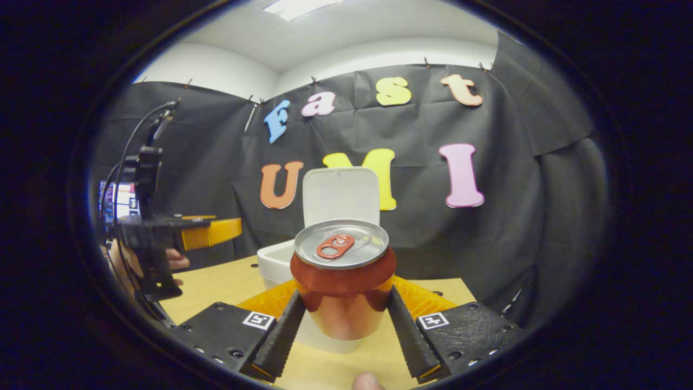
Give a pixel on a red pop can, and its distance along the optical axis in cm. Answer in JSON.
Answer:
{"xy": [342, 284], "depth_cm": 8.1}

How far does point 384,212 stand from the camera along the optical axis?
713 millimetres

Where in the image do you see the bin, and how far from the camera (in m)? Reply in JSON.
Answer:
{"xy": [276, 262], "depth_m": 0.228}

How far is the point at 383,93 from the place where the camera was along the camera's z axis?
0.757m

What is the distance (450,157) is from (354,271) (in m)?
0.702

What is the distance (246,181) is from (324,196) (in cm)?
87.3

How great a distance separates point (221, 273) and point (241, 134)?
1112 millimetres

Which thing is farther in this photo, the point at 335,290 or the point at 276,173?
the point at 276,173

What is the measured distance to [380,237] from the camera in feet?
0.345

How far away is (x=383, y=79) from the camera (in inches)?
29.99

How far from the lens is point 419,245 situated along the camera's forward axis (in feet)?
2.095

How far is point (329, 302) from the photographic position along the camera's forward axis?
84mm

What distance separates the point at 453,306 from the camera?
75mm

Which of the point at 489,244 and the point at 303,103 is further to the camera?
the point at 303,103

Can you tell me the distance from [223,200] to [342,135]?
921 millimetres

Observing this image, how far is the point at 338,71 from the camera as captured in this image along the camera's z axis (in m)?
1.041

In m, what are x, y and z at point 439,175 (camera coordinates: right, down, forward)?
(0.363, -0.118, 0.621)

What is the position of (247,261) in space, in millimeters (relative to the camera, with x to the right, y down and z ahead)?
(-593, 394, 826)

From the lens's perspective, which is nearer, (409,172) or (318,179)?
(318,179)
